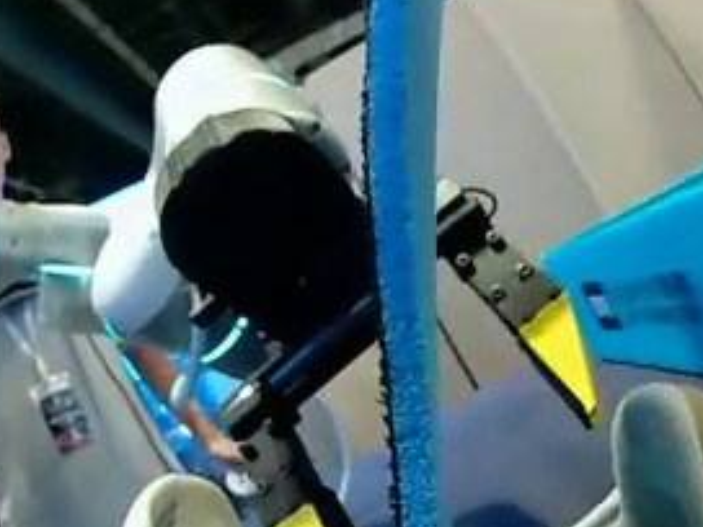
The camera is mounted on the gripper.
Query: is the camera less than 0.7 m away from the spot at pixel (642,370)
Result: yes
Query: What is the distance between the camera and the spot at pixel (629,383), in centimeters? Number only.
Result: 44.7
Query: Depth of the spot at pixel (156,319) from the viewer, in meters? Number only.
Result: 0.359
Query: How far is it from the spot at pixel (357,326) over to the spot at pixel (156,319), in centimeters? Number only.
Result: 19.4
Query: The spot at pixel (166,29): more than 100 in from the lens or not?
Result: yes
